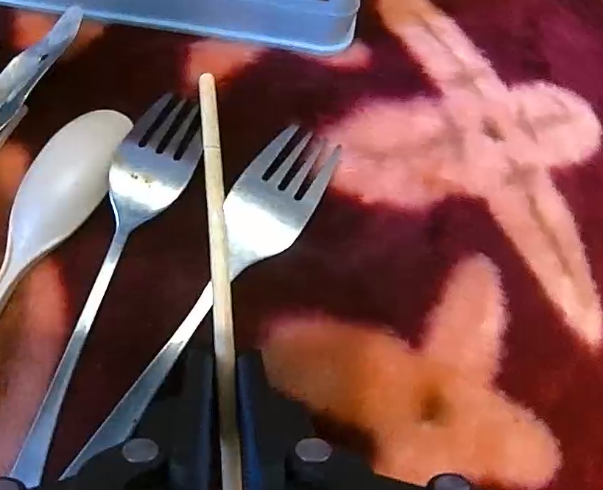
[request] How far back is the spot at column 526, row 126 relative to the spot at column 221, row 338, as seen by the camera?
[reply] 6.7 centimeters
[request] what is distance of the spot at column 226, row 43 to the camera
[reply] 16.0 centimeters
[request] Which is further off, the spot at column 422, row 480 or the spot at column 314, row 13?
[reply] The spot at column 314, row 13
[request] Compute the depth of the spot at column 1, row 128 in camera coordinates.
[reply] 11.9 centimeters
